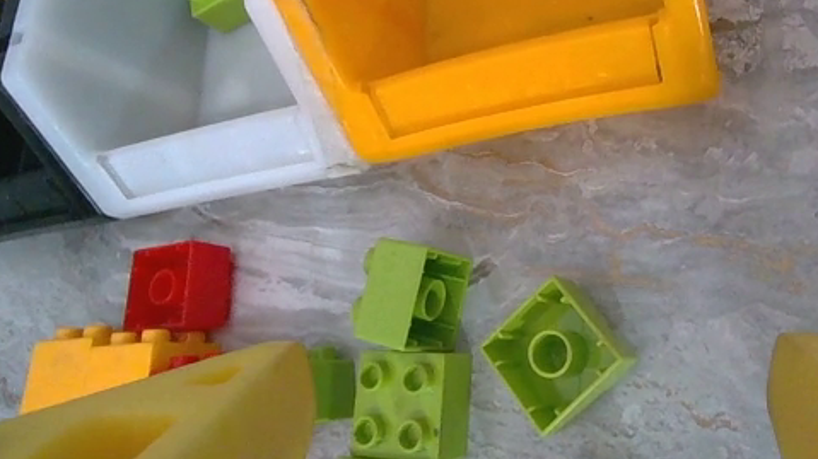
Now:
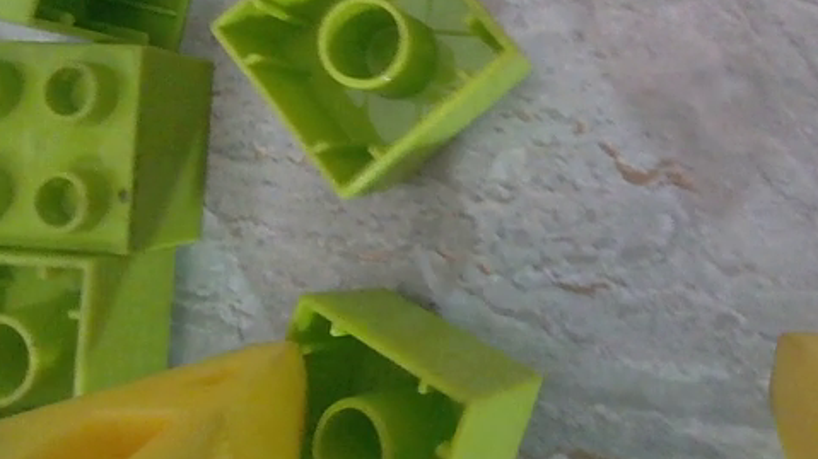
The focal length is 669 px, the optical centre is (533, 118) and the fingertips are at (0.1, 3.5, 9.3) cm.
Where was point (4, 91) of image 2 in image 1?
[383, 378]
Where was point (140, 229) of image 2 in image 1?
[443, 450]
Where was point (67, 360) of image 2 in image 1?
out of view
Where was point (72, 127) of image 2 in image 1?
[415, 397]
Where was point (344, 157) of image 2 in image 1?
[542, 412]
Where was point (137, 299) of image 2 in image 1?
out of view
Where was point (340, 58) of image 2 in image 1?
[538, 360]
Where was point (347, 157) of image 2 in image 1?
[543, 413]
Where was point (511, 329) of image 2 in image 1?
out of view
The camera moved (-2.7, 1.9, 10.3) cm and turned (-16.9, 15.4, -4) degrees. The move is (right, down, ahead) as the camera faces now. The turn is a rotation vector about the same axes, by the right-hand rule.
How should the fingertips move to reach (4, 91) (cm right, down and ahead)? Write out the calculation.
In image 1: (383, 378)
Lens distortion: small
With the camera's turn undone = (383, 378) rotated by (16.9, -15.4, 4) degrees = (182, 165)
Shift in x = 182 − 4 = 178 px
Pixels from centre = 182 − 533 = -351 px
Depth = (focal length × move right − pixels from centre × move ahead) / shift = (669 × (-2.7) − (-351) × 10.3) / 178 = (-1806.3 − (-3615.3)) / 178 = 1809 / 178 = 10.2 cm
Right of the camera = (x − centre x) × depth / focal length = (4 − 533) × 10.2 / 669 = -8.1 cm
Down from the camera = (y − centre y) × depth / focal length = (91 − 118) × 10.2 / 669 = -0.4 cm
From the fingertips = (right, down, depth) − fingertips = (-8.1, -0.4, 10.2) − (0.1, 3.5, 9.3) = (-8.2, -3.9, 0.9) cm
Would the fingertips close on that exact spot? no
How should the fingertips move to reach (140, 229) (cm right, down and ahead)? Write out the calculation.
In image 1: (443, 450)
Lens distortion: small
With the camera's turn undone = (443, 450) rotated by (16.9, -15.4, 4) degrees = (249, 232)
Shift in x = 249 − 140 = 109 px
Pixels from centre = 249 − 533 = -284 px
Depth = (focal length × move right − pixels from centre × move ahead) / shift = (669 × (-2.7) − (-284) × 10.3) / 109 = (-1806.3 − (-2925.2)) / 109 = 1118.9 / 109 = 10.3 cm
Right of the camera = (x − centre x) × depth / focal length = (140 − 533) × 10.3 / 669 = -6.1 cm
Down from the camera = (y − centre y) × depth / focal length = (229 − 118) × 10.3 / 669 = 1.7 cm
From the fingertips = (right, down, depth) − fingertips = (-6.1, 1.7, 10.3) − (0.1, 3.5, 9.3) = (-6.2, -1.8, 1.0) cm
Would the fingertips close on that exact spot? no
